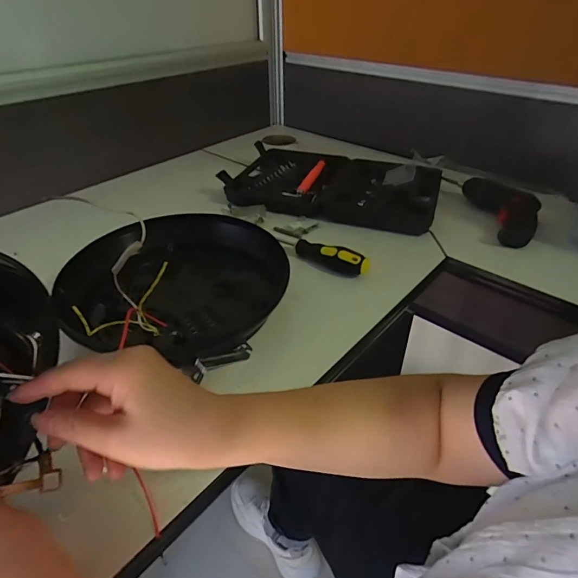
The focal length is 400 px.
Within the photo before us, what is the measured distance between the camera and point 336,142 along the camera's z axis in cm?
88.1

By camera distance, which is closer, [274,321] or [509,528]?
[509,528]

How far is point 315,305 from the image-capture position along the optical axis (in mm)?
473

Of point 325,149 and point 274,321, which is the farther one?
point 325,149

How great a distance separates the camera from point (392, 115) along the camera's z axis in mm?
870

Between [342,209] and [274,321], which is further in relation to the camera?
[342,209]

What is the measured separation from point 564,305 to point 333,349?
0.280 m

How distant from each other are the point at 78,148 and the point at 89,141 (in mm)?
26

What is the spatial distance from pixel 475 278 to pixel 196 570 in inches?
32.15

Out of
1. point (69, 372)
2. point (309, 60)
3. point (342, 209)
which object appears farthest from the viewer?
point (309, 60)

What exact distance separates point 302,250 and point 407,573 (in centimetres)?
38.5

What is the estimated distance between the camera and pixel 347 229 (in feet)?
1.996

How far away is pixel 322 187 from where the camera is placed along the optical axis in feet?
2.258

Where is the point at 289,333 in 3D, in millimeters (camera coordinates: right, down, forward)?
(1, 52, 466)

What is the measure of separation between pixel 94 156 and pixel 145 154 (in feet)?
0.366

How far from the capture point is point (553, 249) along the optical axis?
55.4cm

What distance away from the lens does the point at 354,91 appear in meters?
0.872

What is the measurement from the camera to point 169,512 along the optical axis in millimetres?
290

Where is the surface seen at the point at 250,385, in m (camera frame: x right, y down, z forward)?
(-0.044, 0.110, 0.458)

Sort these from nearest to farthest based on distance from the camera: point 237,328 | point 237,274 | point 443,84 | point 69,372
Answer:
point 69,372 < point 237,328 < point 237,274 < point 443,84

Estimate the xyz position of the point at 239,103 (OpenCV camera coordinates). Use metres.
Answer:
(-0.116, -0.433, 0.938)

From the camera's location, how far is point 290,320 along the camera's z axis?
466 millimetres

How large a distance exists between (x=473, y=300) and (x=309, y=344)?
0.258 metres
